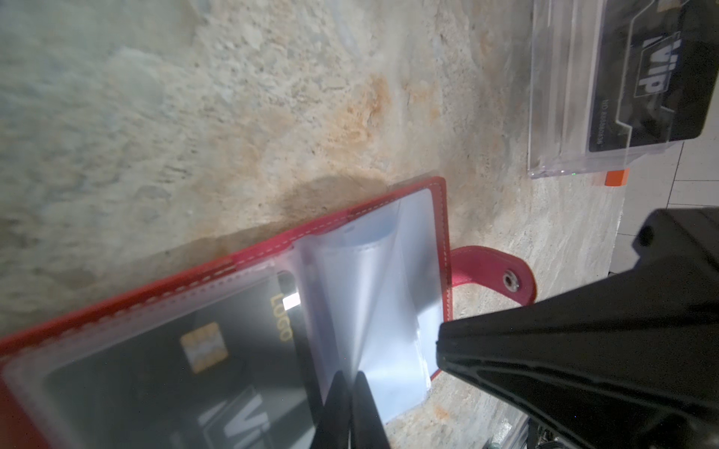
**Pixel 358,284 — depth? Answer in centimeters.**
roughly 9.2 cm

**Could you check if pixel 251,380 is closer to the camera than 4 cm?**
no

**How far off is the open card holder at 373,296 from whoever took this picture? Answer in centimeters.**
roughly 9.7 cm

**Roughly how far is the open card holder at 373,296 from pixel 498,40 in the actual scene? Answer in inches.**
roughly 5.6 in

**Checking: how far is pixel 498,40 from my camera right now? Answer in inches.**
roughly 5.2 in

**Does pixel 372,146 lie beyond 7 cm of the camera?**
yes

